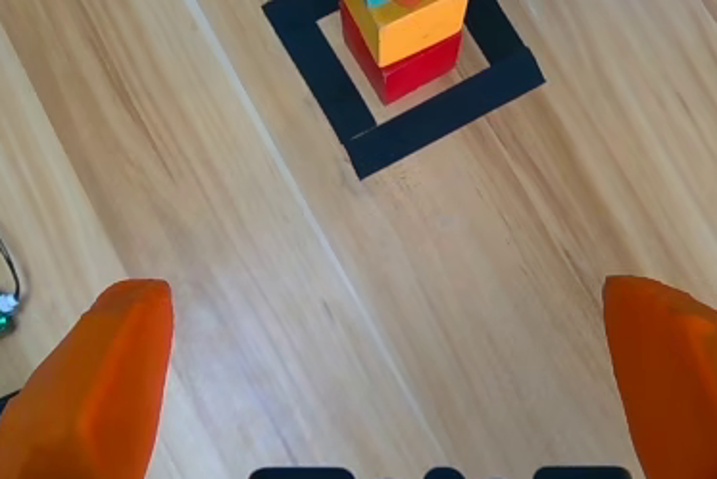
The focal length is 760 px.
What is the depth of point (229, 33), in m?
0.372
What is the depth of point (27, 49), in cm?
37.4
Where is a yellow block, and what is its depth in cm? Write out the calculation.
Pixel: (395, 29)
Edge pixels: (351, 17), (463, 18)
Span in the image = √((463 − 351)² + (18 − 17)²) = 112 px
Real span ≈ 4.7 cm
Depth = focal length × real span / span in the image = 760 × 4.7 / 112 = 31.9 cm
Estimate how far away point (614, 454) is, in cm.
34.2
